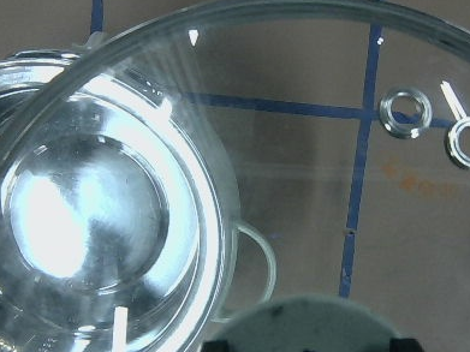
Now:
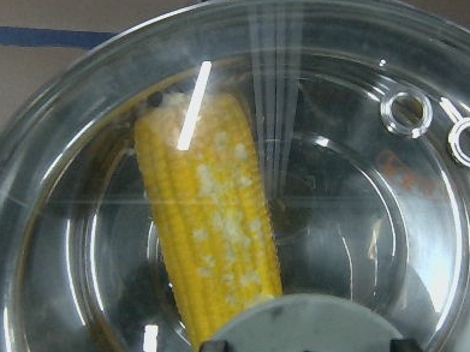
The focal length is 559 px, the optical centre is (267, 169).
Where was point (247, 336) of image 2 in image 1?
moved
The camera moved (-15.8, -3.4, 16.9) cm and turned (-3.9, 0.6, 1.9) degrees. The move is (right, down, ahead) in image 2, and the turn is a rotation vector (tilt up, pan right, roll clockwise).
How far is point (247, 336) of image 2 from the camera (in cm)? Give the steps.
Match in image 1: it moved, so can't triangulate
Depth by eye ~ 14.5 cm
